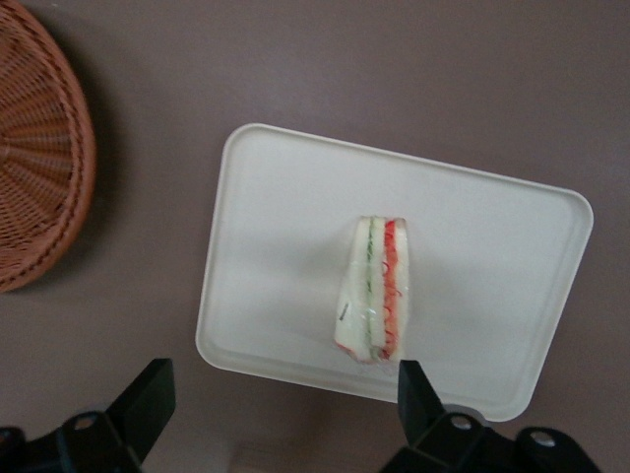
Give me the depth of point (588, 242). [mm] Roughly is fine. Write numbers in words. three hundred ninety-three millimetres
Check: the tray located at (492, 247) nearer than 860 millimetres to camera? yes
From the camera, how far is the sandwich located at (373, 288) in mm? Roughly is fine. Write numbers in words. three hundred sixty-three millimetres
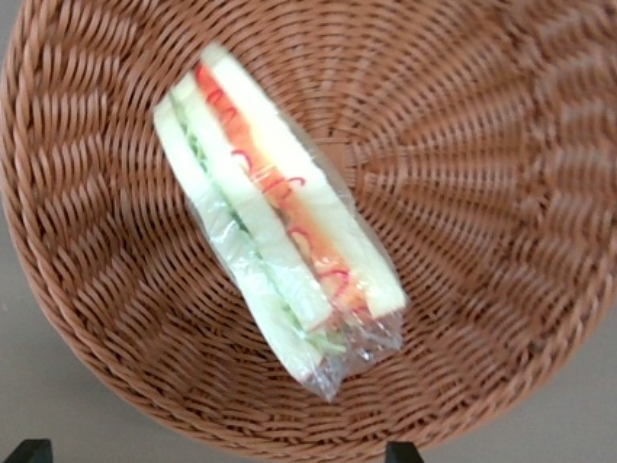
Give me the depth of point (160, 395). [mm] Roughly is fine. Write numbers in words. two hundred sixty-eight millimetres
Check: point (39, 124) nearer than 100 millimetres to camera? no
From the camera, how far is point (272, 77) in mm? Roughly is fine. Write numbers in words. two hundred seventy-seven millimetres
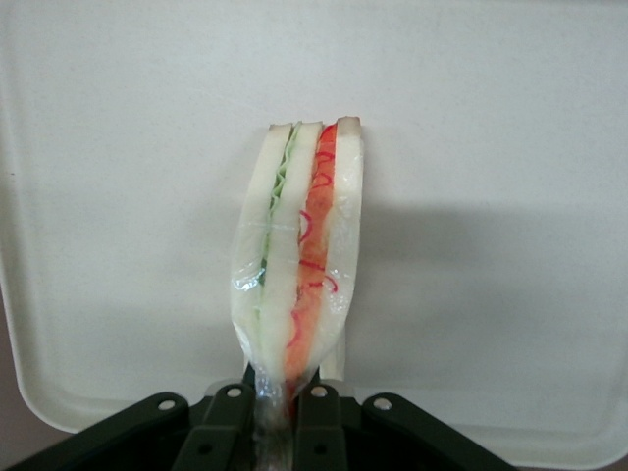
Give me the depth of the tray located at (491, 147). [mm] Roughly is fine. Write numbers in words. one hundred ninety-five millimetres
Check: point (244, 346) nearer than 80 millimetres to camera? no
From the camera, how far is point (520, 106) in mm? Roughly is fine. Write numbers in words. one hundred ninety millimetres
